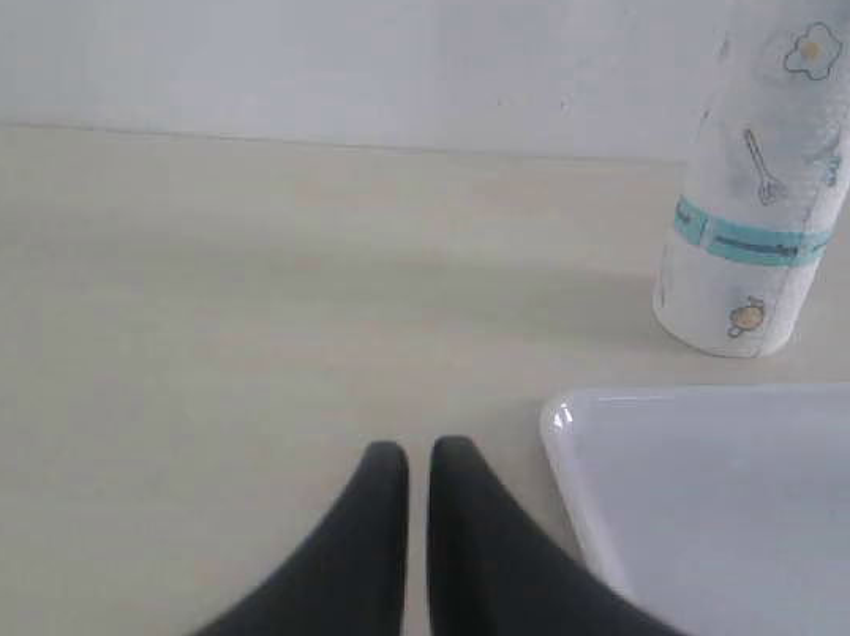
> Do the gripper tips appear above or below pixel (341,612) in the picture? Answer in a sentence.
The gripper tips appear above pixel (341,612) in the picture.
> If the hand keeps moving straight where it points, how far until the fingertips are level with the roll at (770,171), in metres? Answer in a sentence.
To be level with the roll at (770,171), the gripper must still advance 0.291 m.
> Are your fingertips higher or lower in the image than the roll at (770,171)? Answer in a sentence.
The fingertips are lower in the image.
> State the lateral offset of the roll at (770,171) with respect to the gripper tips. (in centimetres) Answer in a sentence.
I need to move sideways to line up with the roll at (770,171), and the move is 17.3 cm right.
